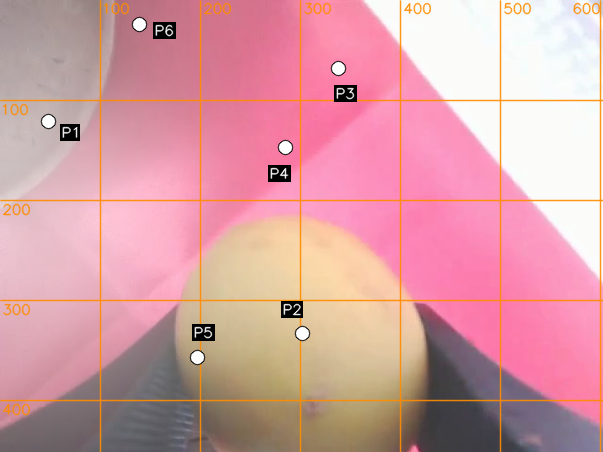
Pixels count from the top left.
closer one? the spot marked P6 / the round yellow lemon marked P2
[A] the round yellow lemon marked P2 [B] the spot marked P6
[A]

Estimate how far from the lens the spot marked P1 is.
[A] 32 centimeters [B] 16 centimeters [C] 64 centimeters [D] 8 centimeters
[B]

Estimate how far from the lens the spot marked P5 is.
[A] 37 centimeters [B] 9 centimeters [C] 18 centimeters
[B]

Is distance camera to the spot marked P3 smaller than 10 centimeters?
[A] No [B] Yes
[A]

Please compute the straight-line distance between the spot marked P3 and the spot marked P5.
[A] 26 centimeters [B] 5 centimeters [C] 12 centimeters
[C]

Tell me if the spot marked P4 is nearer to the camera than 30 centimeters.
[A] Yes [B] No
[A]

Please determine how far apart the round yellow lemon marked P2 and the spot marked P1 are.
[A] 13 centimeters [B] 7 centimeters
[A]

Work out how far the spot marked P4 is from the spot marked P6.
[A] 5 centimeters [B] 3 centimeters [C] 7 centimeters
[C]

